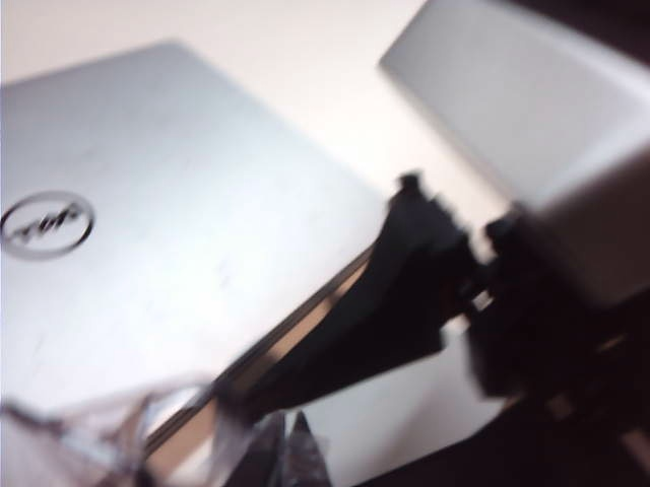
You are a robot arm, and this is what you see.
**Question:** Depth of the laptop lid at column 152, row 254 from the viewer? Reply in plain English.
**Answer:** 224 mm from the camera.

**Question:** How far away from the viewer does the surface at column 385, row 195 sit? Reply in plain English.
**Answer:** 293 mm, roughly.

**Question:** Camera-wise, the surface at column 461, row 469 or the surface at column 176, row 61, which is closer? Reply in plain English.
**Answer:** Should be the surface at column 461, row 469.

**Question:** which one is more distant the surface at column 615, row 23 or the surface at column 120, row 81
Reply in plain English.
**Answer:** The surface at column 120, row 81 is further away.

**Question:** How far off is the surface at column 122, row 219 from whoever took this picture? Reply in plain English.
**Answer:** 233 mm or so.

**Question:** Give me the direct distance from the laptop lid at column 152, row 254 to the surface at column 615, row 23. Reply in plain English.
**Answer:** That's roughly 207 mm.

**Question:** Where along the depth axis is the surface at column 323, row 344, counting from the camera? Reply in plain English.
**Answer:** The camera is 151 mm from the surface at column 323, row 344.

